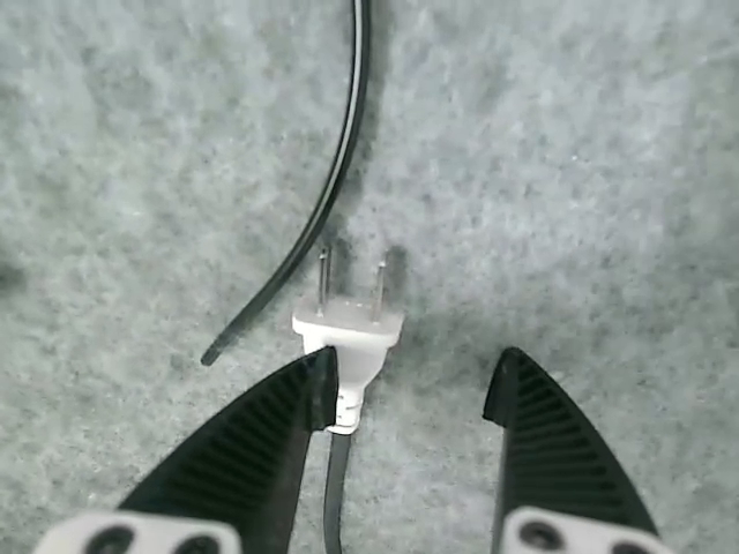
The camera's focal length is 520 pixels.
<question>Going by depth from the camera, is the loose two-prong plug at x=346, y=328 the nearer one relative to the point at x=348, y=457?
Options: Yes | No</question>
<answer>Yes</answer>
<question>Under 0.22 m from the camera, the grey carpet at x=577, y=173?
Options: No | Yes</question>
<answer>Yes</answer>
<question>Camera distance of the point at x=477, y=519?
Options: 0.789 m | 0.268 m | 0.156 m | 0.460 m</question>
<answer>0.156 m</answer>
